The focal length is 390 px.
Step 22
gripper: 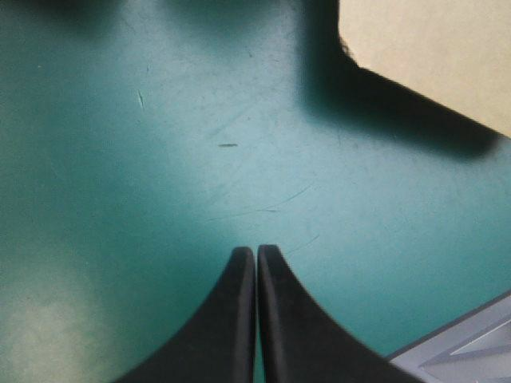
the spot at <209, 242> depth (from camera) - 20 cm
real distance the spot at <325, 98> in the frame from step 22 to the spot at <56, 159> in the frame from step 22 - 14 cm
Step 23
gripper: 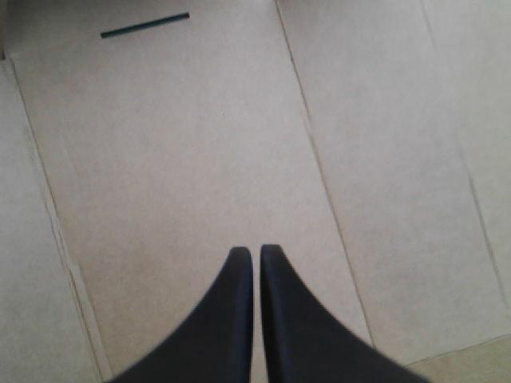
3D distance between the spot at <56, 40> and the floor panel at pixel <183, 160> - 12 cm
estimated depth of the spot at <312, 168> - 29 cm
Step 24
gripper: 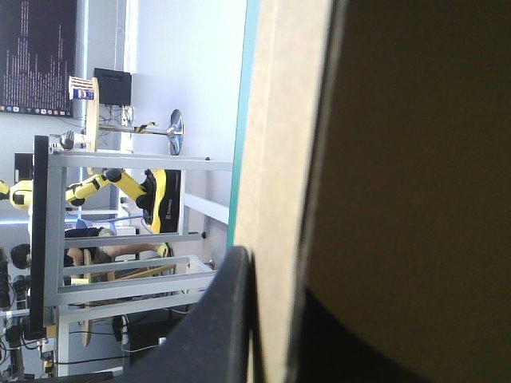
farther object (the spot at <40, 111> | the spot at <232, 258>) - the spot at <40, 111>
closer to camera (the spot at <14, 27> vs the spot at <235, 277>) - the spot at <235, 277>
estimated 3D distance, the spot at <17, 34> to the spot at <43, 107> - 62 cm
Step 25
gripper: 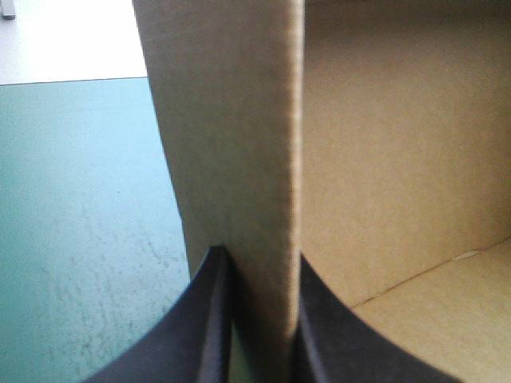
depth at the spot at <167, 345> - 7 cm
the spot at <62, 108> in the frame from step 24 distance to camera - 351 cm
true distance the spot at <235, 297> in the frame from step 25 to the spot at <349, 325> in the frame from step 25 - 4 cm
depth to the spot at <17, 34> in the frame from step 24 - 333 cm
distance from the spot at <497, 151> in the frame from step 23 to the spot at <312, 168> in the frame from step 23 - 15 cm
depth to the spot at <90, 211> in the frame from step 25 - 41 cm
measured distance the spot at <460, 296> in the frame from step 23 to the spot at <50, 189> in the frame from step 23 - 31 cm
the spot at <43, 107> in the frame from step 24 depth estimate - 344 cm
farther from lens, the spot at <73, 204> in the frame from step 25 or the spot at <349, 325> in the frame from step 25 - the spot at <73, 204> in the frame from step 25
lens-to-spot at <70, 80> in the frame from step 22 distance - 20 cm
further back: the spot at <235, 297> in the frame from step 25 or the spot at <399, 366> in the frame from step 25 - the spot at <235, 297> in the frame from step 25
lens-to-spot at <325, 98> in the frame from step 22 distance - 22 cm
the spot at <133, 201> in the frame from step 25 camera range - 44 cm
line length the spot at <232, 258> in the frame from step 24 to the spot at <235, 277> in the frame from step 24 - 1 cm
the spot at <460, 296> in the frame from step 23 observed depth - 31 cm
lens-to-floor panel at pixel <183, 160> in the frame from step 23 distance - 28 cm
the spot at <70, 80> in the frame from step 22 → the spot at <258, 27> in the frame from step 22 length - 10 cm
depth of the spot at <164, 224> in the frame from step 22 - 20 cm
